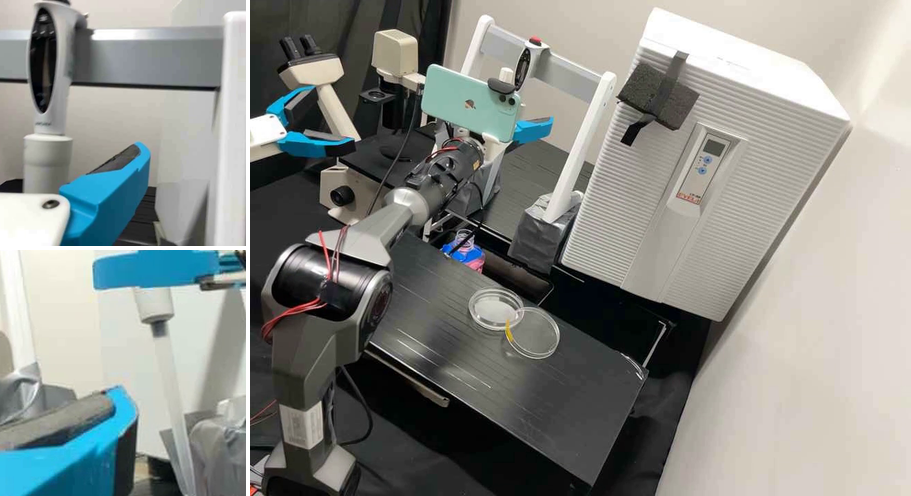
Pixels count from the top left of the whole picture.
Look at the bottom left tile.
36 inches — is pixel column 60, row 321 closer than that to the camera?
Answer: No
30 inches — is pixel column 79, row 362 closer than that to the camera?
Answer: No
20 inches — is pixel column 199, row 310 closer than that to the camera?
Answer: No
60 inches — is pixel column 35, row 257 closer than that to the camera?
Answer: Yes
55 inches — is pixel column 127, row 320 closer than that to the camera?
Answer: Yes
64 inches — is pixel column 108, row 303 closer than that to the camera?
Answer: Yes
